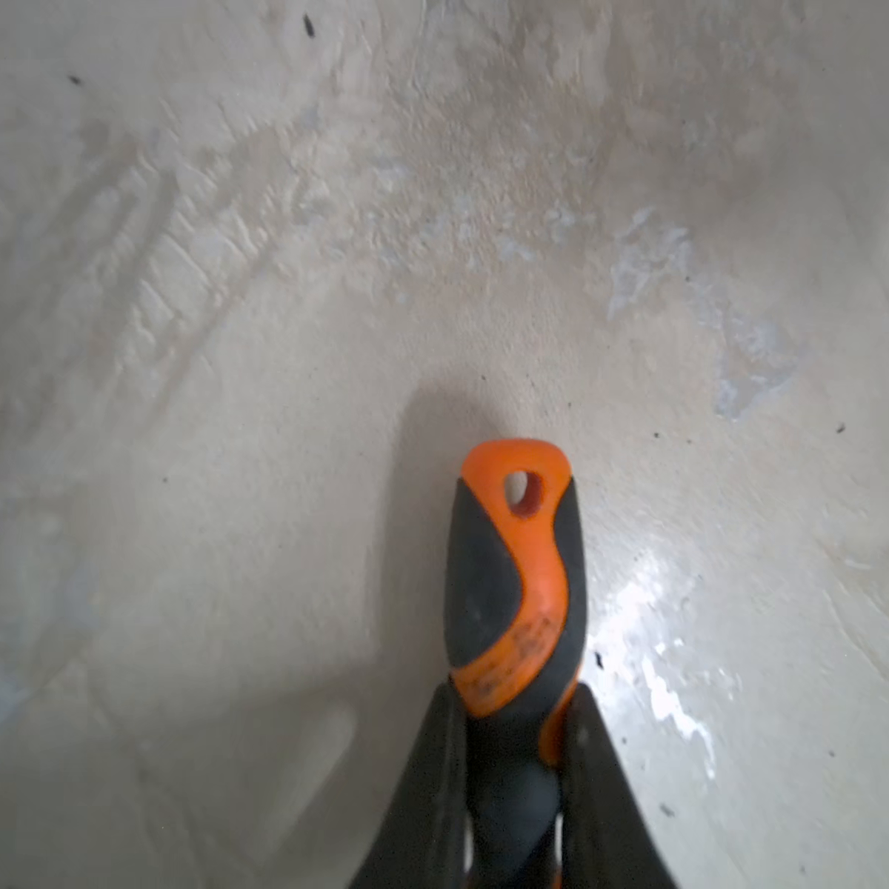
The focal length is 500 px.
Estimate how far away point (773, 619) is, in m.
0.12
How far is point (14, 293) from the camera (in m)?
0.09
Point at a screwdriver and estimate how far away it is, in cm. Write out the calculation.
Position in the image: (515, 578)
Opposite edges: (449, 664), (580, 664)
Apparent size = 580 − 449 = 131 px
Actual size ≈ 2.2 cm
Distance from the camera = focal length × actual size ÷ apparent size = 500 × 2.2 ÷ 131 = 8.4 cm
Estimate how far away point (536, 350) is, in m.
0.12
